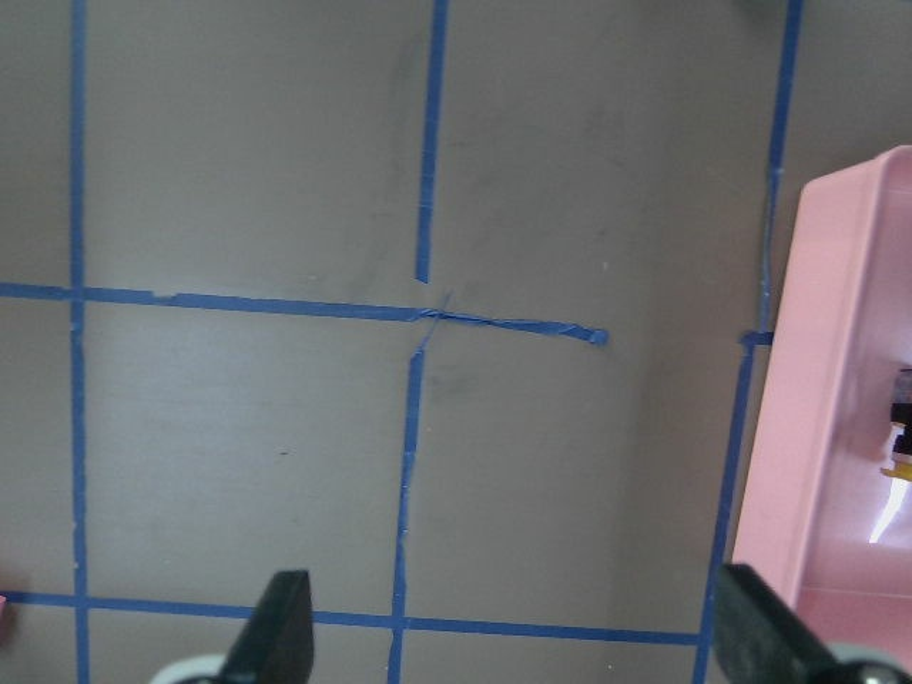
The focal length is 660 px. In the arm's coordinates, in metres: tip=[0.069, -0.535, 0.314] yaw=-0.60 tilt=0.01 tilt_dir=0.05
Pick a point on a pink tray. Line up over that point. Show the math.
Pink tray: at (815, 498)
Where the gripper would land: (477, 380)
Error right in the picture ≈ 0.195 m
Error up in the picture ≈ -0.060 m
Picture right, in the arm's axes = (cos(yaw), sin(yaw)) = (cos(-0.60), sin(-0.60)) = (0.825, -0.565)
Picture up, in the arm's axes = (-sin(yaw), cos(yaw)) = (0.565, 0.825)
Move = error right × picture right + error up × picture up = 0.195 × (0.825, -0.565) + (-0.060) × (0.565, 0.825) = (0.127, -0.160) m
Goal = tip + move = (0.069, -0.535) + (0.127, -0.160) = (0.196, -0.695) m
Length of the move = √(0.127² + (-0.160)²) = 0.204 m
Lined up before the move (within 0.02 m)? 0.204 ≥ 0.02, so no
